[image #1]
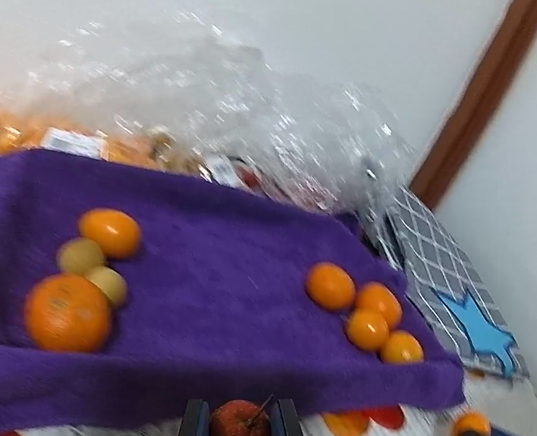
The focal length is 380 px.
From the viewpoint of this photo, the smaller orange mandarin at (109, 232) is 8.8 inches away.
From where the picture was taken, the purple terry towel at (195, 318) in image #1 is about 8.8 inches away.
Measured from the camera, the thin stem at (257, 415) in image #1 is 4.3 inches away.
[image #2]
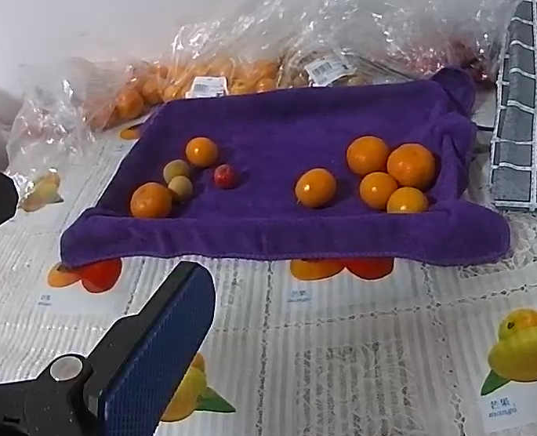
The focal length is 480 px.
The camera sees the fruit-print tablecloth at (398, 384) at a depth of 11.6 inches.
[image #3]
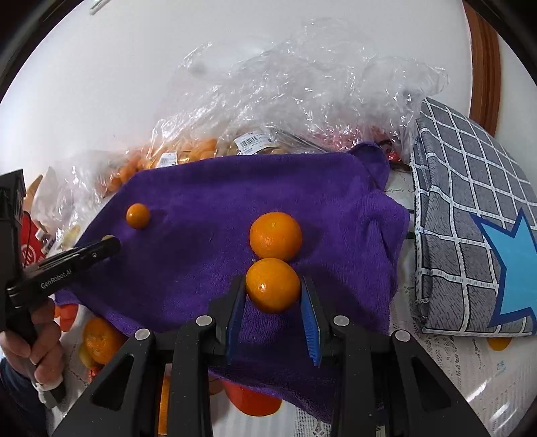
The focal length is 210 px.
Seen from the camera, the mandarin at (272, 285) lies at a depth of 4.2 inches.
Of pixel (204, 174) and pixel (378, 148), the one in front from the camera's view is pixel (378, 148).
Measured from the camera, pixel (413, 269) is 5.4 inches away.
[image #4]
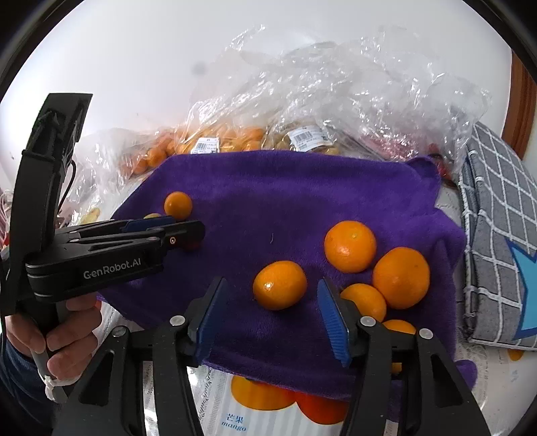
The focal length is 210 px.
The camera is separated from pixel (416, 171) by 6.9 inches.
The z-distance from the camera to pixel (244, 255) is 6.9 inches.
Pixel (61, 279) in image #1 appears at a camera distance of 6.2 inches.
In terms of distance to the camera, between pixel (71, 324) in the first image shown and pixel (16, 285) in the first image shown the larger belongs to pixel (16, 285) in the first image shown.
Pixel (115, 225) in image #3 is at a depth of 9.2 inches.
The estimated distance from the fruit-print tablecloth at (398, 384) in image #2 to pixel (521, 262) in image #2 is 5.2 inches.
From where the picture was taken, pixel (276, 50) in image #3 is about 10.0 inches away.
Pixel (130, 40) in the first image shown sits 14.4 inches from the camera.
